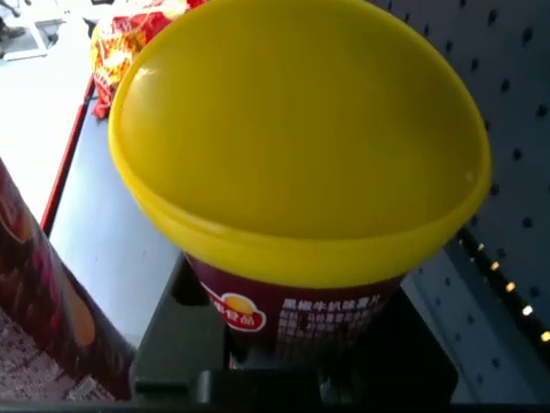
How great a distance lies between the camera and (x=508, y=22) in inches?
7.22

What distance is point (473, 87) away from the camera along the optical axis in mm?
212

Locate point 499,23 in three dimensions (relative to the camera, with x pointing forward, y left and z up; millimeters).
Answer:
(188, -105, 87)

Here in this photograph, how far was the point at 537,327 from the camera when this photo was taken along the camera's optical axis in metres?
0.20

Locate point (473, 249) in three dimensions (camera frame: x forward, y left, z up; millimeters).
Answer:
(235, -117, -26)

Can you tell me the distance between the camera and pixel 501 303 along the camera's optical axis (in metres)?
0.22

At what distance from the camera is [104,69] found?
17.14 inches

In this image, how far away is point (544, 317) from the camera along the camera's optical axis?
197 mm

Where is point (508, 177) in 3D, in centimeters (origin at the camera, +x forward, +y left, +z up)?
(20.4, -11.8, 1.5)

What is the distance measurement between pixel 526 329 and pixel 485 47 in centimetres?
14.5

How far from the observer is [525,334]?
8.11 inches

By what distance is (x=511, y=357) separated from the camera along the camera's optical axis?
21.1 centimetres

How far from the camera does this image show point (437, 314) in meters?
0.26
